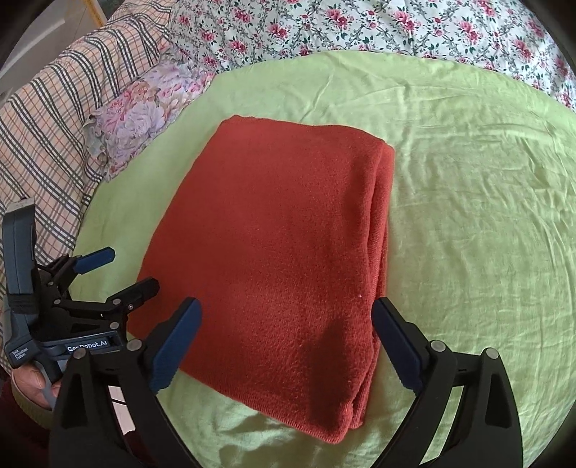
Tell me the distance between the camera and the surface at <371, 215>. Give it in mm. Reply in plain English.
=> Somewhere near 162 millimetres.
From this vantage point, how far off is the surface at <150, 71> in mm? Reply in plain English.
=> Depth: 459 millimetres.
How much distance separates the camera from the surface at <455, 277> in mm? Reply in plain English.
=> It's roughly 130 millimetres from the lens.
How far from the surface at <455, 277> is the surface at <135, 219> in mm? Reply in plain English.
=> Somewhere around 448 millimetres.
